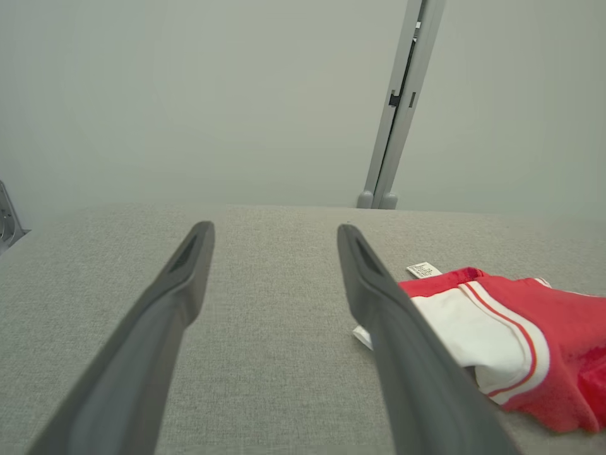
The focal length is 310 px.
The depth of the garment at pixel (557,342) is 221 millimeters.
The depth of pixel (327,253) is 370 millimeters.
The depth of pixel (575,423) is 221 millimeters.
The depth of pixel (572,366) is 228 millimeters.
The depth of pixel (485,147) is 827 millimeters.
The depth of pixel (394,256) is 381 millimeters.
